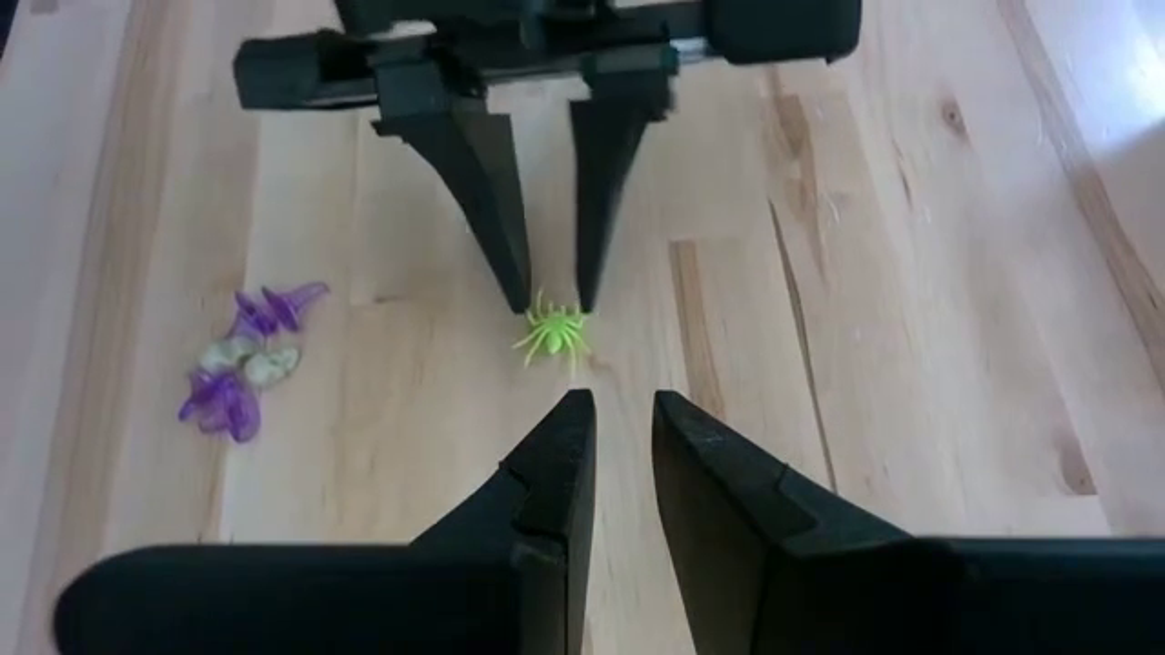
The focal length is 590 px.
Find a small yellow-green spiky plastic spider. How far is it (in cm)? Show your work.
Pixel: (556, 321)
Endpoints: (531, 327), (588, 349)
Size in pixels = √((588 − 531)² + (349 − 327)²) = 61 px
True size ≈ 2.4 cm
Depth = focal length × true size ÷ size in pixels = 590 × 2.4 ÷ 61 = 23.2 cm
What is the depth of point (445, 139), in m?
0.18
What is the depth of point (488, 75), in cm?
19.1
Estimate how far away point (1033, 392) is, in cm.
20.9
